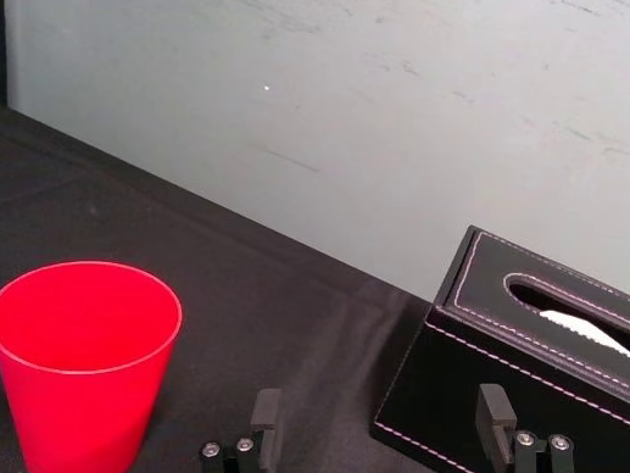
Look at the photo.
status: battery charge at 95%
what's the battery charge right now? the battery charge is at 95%.
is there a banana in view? no, there's no banana in view.
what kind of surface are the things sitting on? they're sitting on a surface covered with dark cloth.
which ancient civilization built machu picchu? the inca
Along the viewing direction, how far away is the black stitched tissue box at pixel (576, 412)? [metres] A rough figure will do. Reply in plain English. I'd estimate 0.21 m.
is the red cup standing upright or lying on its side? the red cup is standing upright.
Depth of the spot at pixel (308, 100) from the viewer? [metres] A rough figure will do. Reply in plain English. Roughly 0.70 m.
